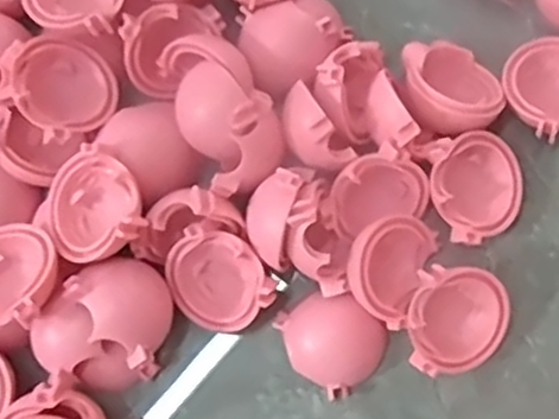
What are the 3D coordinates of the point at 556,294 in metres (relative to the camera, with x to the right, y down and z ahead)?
(0.082, 0.025, 0.219)

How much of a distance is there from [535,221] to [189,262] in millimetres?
104

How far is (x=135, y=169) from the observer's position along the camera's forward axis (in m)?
0.220

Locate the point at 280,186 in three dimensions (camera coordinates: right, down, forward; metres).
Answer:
(0.000, -0.006, 0.204)

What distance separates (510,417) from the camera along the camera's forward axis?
0.213 meters

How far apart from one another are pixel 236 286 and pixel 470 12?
0.114 meters

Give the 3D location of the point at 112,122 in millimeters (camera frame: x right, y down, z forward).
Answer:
(-49, -25, 225)

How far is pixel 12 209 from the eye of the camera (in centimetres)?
23.3

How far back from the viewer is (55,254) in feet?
0.691

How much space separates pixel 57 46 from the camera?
22.6 centimetres

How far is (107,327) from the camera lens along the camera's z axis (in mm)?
205

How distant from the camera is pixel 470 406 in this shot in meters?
0.215

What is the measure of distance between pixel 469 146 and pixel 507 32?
0.149ft

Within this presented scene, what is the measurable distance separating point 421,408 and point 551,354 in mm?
41

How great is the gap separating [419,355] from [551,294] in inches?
1.81

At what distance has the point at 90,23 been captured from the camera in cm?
21.8

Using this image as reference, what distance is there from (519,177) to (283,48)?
7.9 cm

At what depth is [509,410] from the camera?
0.699 ft
